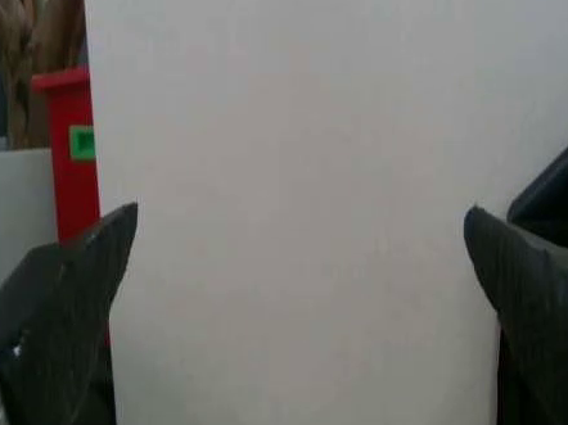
### Give an estimate of the distance between the green label located at column 84, row 141 and the spot at pixel column 365, row 337.
a. 480 millimetres
b. 177 millimetres
c. 292 millimetres
d. 108 millimetres
a. 480 millimetres

### Q: distance between the spot at pixel column 108, row 50 and the spot at pixel column 225, row 236?
a. 210 millimetres
b. 97 millimetres
a. 210 millimetres

### distance from camera to the green label located at column 84, row 141?
a. 643 millimetres
b. 302 millimetres
c. 142 millimetres
a. 643 millimetres

### which one is more distant the spot at pixel column 108, row 50 or the spot at pixel column 548, row 39
a. the spot at pixel column 548, row 39
b. the spot at pixel column 108, row 50
b. the spot at pixel column 108, row 50

### In this picture, how far from the camera is the spot at pixel column 365, row 337?
a. 472 millimetres
b. 1118 millimetres
c. 1720 millimetres
d. 726 millimetres
a. 472 millimetres

### Quick one: the spot at pixel column 519, row 95 nearer the lens than the spot at pixel column 229, row 290?
a. Yes
b. No
a. Yes

### Tell me the distance between the spot at pixel column 519, row 95 and the spot at pixel column 112, row 99.
a. 437 millimetres
b. 884 millimetres
c. 622 millimetres
d. 307 millimetres
a. 437 millimetres

